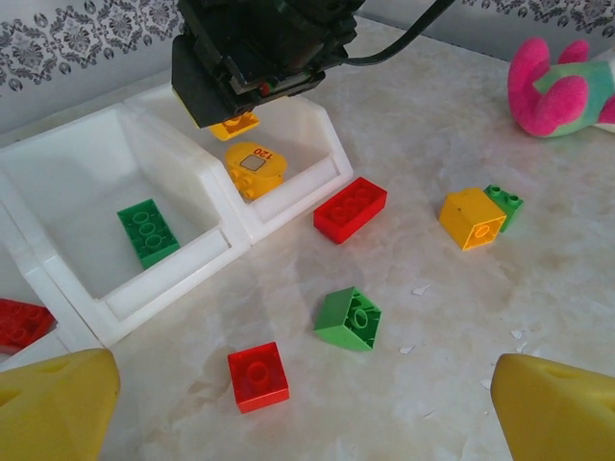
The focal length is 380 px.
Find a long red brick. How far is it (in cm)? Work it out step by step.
Location: (350, 208)
Opposite edges: (321, 232), (378, 186)
Apparent size = sqrt((378 - 321)^2 + (232 - 186)^2) = 73 px
Physical size ≈ 6.8 cm
Distance from the camera = focal length * physical size / apparent size = 380 * 6.8 / 73 = 35.4 cm
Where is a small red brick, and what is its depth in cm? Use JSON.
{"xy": [258, 376], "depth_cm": 23.1}
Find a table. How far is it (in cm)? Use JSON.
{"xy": [577, 317], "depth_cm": 27.5}
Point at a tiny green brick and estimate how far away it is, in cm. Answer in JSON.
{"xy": [504, 202], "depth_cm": 31.7}
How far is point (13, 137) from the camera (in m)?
0.448
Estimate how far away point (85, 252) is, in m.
0.322
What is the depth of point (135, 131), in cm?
32.6
